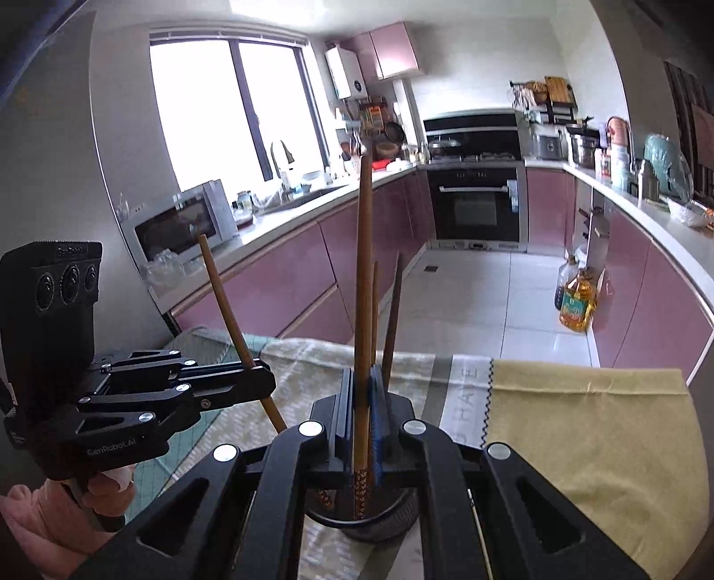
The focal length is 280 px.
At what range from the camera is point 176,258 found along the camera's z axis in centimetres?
63.0

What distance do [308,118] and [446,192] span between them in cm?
133.4

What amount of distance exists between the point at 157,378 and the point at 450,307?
65.71 inches

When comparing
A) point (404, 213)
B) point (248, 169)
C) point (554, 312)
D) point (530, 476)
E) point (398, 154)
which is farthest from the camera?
point (398, 154)

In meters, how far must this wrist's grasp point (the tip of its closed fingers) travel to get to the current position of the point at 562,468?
0.229

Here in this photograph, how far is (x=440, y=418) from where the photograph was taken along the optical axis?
0.888ft

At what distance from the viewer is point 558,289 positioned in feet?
4.294

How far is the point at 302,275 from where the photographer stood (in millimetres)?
1083

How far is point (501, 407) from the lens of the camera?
10.04 inches

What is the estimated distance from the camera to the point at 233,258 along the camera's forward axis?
79.3 centimetres

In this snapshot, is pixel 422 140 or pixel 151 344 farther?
pixel 422 140

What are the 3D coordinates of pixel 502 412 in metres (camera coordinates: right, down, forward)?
(0.153, 0.111, 0.250)

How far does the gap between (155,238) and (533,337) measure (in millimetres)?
1741

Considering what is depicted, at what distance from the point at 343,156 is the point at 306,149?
0.316 m

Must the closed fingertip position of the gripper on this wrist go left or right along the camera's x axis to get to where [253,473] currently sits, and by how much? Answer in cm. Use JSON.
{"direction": "left", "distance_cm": 3.2}

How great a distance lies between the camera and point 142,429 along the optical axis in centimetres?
7.6

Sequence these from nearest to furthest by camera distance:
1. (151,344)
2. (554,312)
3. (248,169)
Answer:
(151,344) → (554,312) → (248,169)

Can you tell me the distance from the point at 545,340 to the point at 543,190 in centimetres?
122.0

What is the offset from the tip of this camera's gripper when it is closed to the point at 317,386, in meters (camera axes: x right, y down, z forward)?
(-0.056, 0.067, 0.225)

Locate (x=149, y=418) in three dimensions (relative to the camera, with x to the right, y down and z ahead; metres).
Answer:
(-0.085, 0.044, 0.081)

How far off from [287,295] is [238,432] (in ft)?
2.457

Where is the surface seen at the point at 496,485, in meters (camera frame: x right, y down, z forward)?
(0.035, 0.045, 0.053)

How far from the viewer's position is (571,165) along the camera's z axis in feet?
4.229

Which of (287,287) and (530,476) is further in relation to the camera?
(287,287)

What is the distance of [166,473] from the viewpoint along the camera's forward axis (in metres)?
0.255

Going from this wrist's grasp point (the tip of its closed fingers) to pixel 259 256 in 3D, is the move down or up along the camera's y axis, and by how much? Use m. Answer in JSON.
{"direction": "up", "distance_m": 0.215}

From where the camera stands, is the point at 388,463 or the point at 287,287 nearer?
the point at 388,463
